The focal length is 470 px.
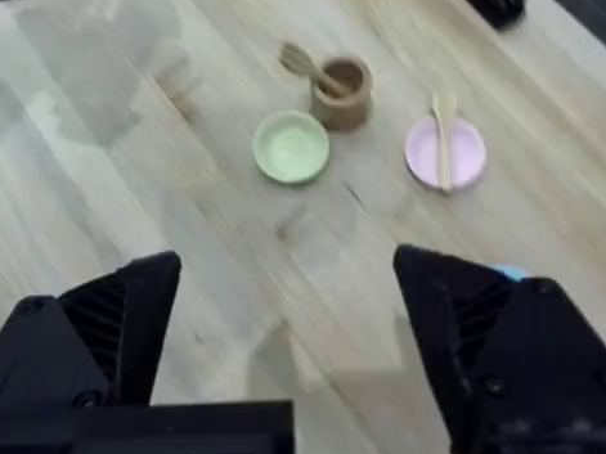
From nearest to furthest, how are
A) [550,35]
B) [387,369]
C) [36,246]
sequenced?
1. [387,369]
2. [36,246]
3. [550,35]

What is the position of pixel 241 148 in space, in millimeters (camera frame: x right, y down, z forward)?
(-66, -84, 500)

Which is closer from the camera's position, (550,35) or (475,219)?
(475,219)

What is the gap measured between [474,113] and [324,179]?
0.565 ft

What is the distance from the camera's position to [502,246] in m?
0.469

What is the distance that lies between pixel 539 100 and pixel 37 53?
564mm

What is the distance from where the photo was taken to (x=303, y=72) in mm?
449

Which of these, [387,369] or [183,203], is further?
[183,203]

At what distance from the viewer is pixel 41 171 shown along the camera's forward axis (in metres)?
0.501

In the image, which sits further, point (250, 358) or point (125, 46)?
point (125, 46)

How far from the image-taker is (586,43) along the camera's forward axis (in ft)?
1.691

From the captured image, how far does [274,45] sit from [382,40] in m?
0.121

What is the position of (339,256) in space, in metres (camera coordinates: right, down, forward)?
(0.035, 0.029, 0.471)

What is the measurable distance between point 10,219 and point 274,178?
0.285m

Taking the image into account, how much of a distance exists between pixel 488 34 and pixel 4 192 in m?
0.555

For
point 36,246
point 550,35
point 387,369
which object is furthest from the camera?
point 550,35

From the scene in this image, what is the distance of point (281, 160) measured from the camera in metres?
0.489

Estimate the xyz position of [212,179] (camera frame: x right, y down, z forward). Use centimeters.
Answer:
(-9.5, -5.0, 49.3)

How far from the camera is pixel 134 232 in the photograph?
482 millimetres

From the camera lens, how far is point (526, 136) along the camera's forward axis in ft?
1.619

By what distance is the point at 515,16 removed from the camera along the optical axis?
1.682 ft

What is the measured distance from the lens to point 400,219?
47.8 centimetres

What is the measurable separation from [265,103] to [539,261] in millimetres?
321
